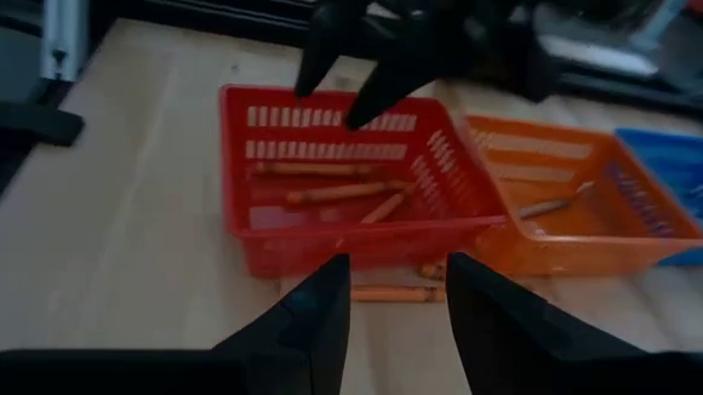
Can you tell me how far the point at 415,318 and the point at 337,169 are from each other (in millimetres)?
116

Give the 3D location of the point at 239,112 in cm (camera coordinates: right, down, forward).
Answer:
(-7.0, -5.3, 24.6)

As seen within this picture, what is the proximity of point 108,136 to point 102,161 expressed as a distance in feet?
0.080

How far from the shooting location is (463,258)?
0.099 m

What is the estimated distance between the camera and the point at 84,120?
265 millimetres

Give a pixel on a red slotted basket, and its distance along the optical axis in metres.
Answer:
[333, 179], 0.284 metres

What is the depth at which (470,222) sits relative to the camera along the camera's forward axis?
0.692 ft

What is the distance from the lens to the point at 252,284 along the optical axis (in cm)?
21.5

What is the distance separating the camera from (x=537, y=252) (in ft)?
0.743

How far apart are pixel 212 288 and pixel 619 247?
23.9cm

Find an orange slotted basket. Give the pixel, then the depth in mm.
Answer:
(575,193), 336 mm

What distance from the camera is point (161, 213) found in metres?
0.231

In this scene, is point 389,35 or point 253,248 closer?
point 253,248

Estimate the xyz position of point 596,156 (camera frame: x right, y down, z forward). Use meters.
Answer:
(0.206, -0.034, 0.323)

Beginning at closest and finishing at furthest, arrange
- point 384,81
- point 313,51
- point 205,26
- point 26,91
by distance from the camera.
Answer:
point 313,51, point 384,81, point 26,91, point 205,26

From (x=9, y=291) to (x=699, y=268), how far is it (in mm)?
469

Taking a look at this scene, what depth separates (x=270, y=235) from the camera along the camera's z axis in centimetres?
17.9

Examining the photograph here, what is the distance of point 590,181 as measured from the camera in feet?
1.082

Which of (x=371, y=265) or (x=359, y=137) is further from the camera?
(x=359, y=137)
